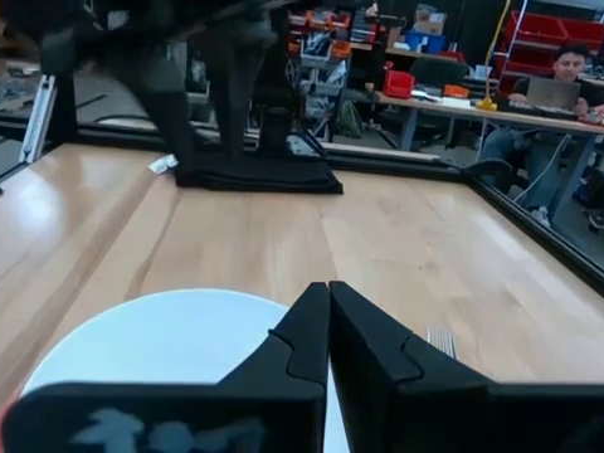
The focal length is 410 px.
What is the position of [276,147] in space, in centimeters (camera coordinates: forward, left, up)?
(71.4, 4.6, 13.8)

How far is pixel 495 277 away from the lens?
1.547ft

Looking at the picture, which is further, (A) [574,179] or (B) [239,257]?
(A) [574,179]

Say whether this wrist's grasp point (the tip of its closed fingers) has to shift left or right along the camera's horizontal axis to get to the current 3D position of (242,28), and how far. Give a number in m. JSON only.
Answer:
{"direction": "left", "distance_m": 0.041}

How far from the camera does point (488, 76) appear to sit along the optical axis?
8.564 ft

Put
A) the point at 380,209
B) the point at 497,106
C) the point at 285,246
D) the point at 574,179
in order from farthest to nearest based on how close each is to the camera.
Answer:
the point at 574,179
the point at 497,106
the point at 380,209
the point at 285,246

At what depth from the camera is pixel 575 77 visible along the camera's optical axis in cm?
249.5

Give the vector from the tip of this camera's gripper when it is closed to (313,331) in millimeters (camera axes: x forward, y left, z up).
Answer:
(-34, 4, 0)

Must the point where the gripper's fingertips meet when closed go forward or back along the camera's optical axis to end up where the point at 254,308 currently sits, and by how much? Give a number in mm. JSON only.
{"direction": "forward", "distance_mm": 157}

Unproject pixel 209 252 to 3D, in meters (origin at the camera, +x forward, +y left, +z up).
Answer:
(0.431, 0.099, -0.028)

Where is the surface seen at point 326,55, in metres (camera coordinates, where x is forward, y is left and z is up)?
(2.402, -0.142, 1.005)

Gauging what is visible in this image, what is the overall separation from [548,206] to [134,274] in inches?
119.94

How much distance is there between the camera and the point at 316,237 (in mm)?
497

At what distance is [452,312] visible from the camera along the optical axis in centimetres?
39.8

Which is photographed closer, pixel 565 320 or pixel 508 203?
pixel 565 320

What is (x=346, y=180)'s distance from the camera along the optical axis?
703 millimetres

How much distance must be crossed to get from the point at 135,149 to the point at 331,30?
1.993 m

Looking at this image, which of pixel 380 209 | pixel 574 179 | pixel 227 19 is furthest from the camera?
pixel 574 179

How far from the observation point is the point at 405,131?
269.5 centimetres

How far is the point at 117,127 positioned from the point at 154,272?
1.467 feet

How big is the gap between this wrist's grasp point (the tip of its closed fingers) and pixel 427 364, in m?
0.048

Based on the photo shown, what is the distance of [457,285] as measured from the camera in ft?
1.460

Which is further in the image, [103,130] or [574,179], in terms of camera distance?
[574,179]

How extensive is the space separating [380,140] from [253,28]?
3.351 metres

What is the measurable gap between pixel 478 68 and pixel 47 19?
2.945 m

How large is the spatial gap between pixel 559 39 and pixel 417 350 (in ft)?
13.971

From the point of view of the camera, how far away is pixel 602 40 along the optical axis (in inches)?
135.82
